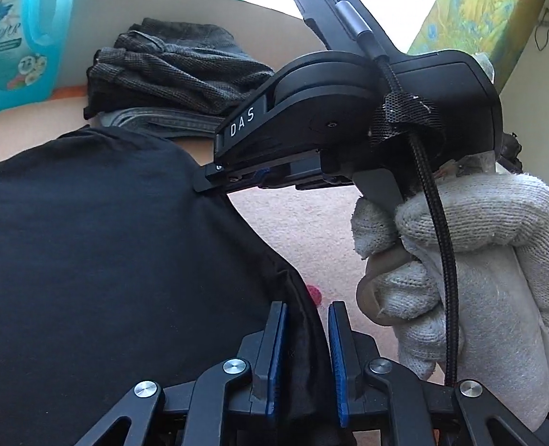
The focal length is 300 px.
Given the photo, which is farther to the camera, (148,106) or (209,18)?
(209,18)

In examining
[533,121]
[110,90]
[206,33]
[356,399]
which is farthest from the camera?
[533,121]

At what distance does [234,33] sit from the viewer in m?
0.432

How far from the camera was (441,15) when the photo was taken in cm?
56.5

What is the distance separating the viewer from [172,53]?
263 mm

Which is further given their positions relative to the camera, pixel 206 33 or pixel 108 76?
pixel 206 33

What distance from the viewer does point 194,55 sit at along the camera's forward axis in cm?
27.2

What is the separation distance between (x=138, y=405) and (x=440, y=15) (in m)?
0.941

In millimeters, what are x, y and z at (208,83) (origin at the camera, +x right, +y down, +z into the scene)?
(-72, -145, 278)

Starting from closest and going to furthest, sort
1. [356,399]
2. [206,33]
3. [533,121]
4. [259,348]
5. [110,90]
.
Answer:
[356,399], [259,348], [110,90], [206,33], [533,121]

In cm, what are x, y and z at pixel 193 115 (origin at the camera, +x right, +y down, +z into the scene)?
(-8.4, -10.8, 27.5)

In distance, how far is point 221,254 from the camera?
14.9 cm

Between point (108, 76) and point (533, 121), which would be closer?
point (108, 76)

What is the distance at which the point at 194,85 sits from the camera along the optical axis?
26.2 centimetres

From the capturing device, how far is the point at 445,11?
554 millimetres

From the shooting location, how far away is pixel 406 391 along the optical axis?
60mm

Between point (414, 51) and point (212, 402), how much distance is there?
86.7 centimetres

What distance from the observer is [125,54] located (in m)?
0.240

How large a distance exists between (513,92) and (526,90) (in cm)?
8.8

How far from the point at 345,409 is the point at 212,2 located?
0.515 meters

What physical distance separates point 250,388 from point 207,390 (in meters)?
0.012

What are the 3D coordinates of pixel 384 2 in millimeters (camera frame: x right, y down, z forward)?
(245, -548, 532)

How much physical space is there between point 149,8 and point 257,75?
0.753ft
